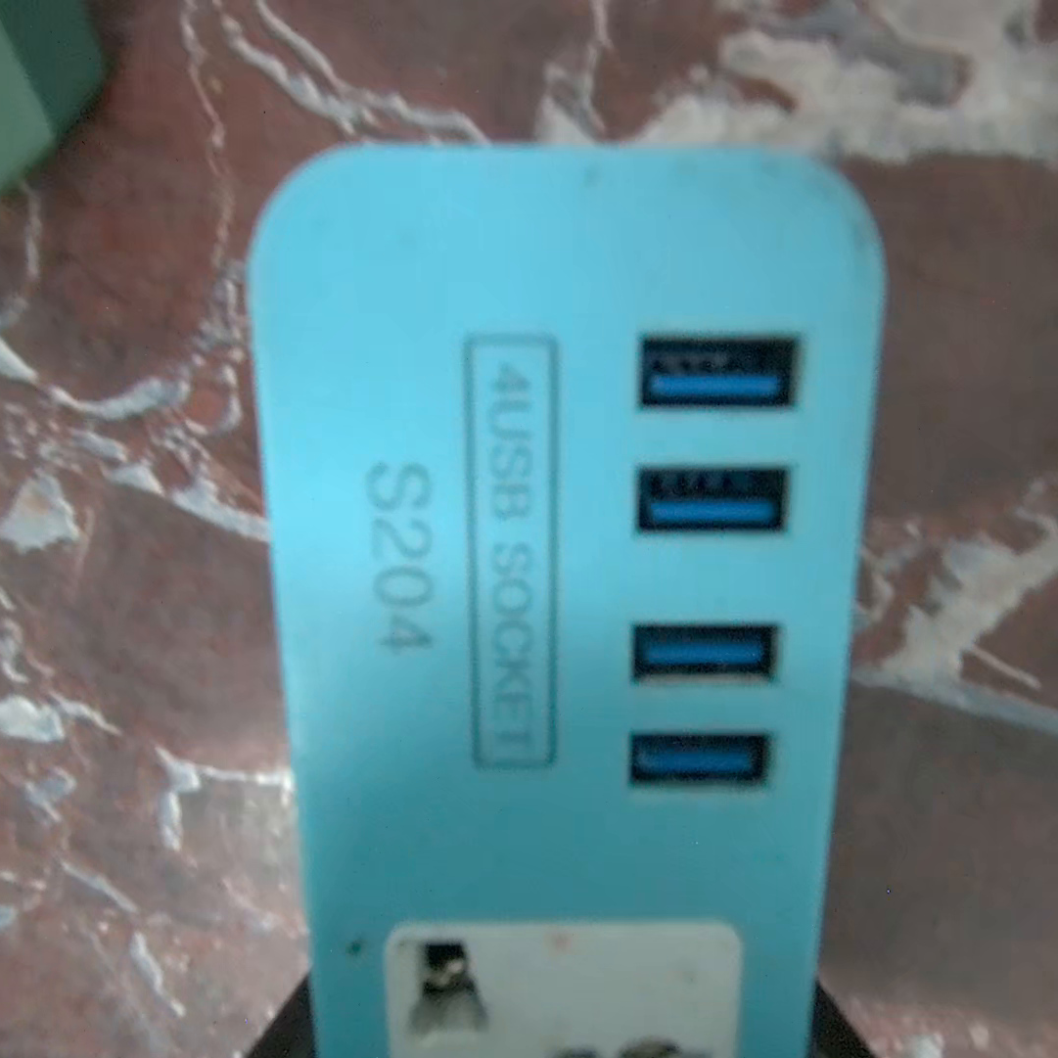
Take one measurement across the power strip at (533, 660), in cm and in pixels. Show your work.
Actual size ≈ 4.8 cm
Edges: (283, 660), (846, 660)
Apparent size = 846 - 283 = 563 px
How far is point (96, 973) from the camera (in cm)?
11.5
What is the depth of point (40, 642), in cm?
10.6
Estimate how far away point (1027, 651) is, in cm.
9.4
